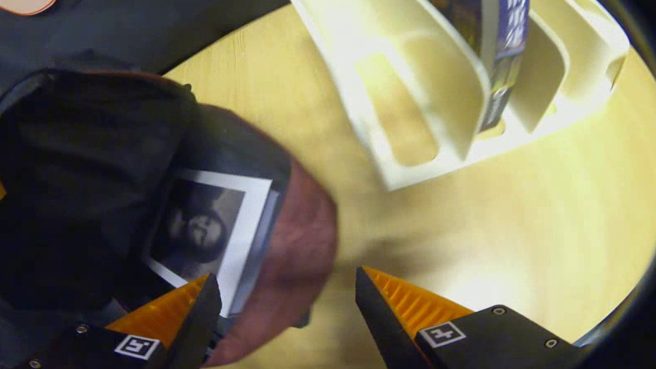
How far into the scene is pixel [302, 234], counting from the camera? about 23.2 cm
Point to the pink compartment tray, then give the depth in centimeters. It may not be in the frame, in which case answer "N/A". N/A
Does this frame include the cream bookshelf? yes
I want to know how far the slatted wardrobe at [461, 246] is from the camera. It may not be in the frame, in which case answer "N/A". N/A
